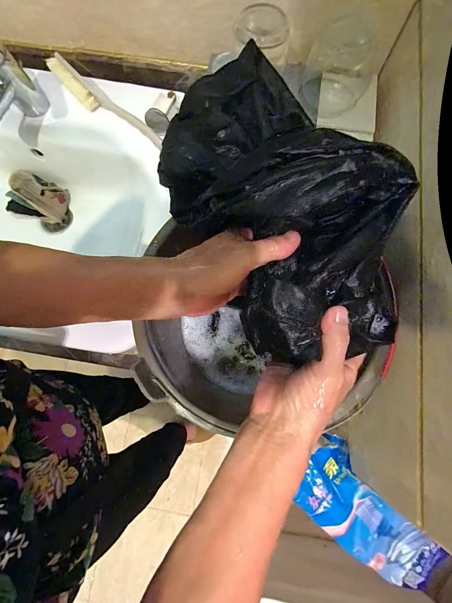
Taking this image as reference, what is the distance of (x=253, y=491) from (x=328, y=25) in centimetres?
56.4

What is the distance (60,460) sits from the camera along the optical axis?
297mm

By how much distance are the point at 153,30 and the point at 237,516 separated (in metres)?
0.644

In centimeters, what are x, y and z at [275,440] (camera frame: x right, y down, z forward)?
(3.5, 9.8, 19.8)

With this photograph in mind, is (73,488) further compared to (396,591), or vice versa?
(396,591)

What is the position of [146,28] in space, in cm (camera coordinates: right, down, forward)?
(-12.7, -43.7, 44.8)

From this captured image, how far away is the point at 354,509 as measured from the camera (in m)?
0.378

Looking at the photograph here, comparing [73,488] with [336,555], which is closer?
[73,488]

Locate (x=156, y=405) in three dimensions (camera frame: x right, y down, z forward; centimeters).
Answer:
(-26.3, 39.7, 106.6)

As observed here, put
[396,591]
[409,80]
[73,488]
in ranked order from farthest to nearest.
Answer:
1. [396,591]
2. [409,80]
3. [73,488]

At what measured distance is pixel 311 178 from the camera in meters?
0.195

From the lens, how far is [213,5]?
0.402 metres

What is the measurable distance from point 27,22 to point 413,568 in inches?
40.03

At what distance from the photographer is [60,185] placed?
0.554 metres

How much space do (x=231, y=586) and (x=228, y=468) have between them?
61 millimetres

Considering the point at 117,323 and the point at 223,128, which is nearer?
the point at 223,128

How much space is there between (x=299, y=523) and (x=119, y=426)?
2.612 ft

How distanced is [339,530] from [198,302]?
37.6 cm

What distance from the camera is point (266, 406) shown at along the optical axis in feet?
0.718

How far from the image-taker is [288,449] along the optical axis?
0.193m

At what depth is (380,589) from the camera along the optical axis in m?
0.768

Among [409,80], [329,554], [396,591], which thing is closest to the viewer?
[409,80]

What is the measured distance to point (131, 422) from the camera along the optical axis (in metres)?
1.024
